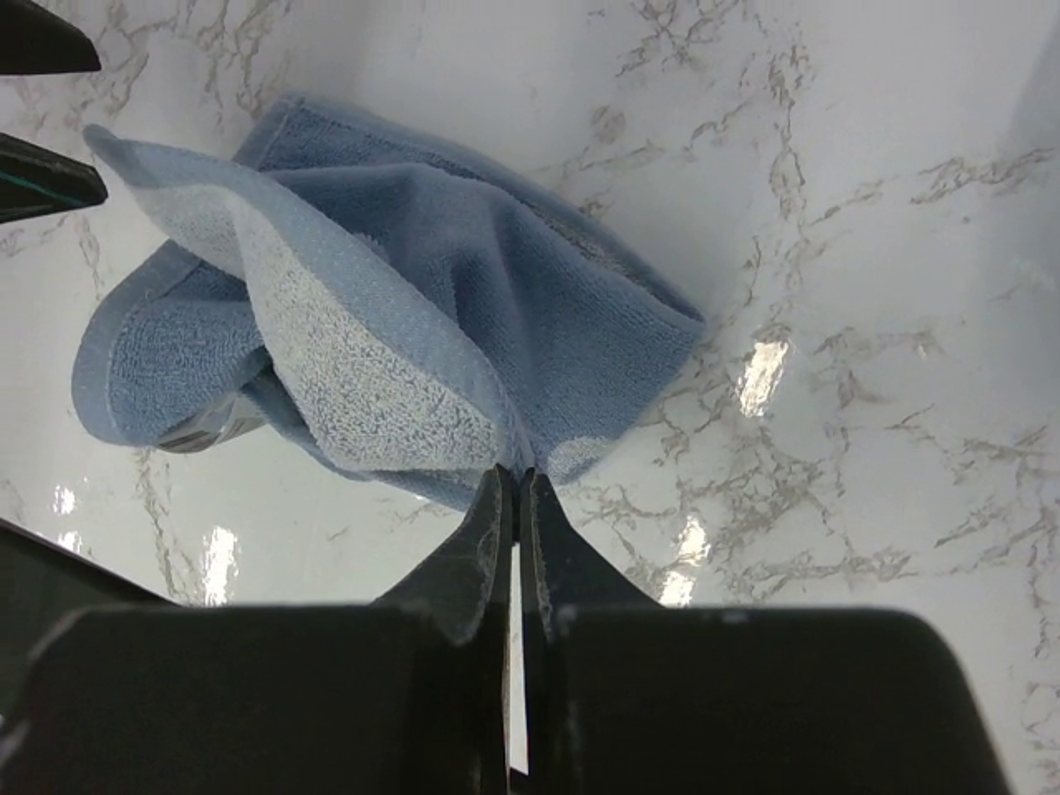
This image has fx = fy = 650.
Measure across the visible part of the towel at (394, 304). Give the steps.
Physical span ≈ 19.6 cm
Edges: (147, 258), (684, 359)
Span in pixels = √((684 − 147)² + (359 − 258)²) = 546 px
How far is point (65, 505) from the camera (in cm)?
34.6
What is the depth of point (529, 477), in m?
0.141
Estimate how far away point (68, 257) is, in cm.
31.1
